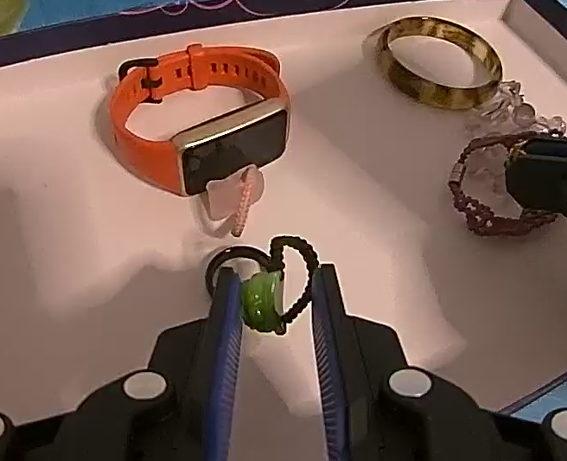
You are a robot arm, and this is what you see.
Can you tell how far the white tray @ column 9, row 246 is from the camera? Give it in cm.
Answer:
16 centimetres.
How far off is the surface at column 63, row 452 from whoever took this picture? Give it in cm.
Answer:
7 centimetres.
For this image, determine the depth of the surface at column 102, row 238. Give it in cm.
Answer:
17 centimetres.
Depth estimate for the surface at column 334, row 244, please. Give it in cm.
Answer:
17 centimetres.
What's the z-distance of the surface at column 50, row 336 from the camera? Give it in cm.
Answer:
14 centimetres.
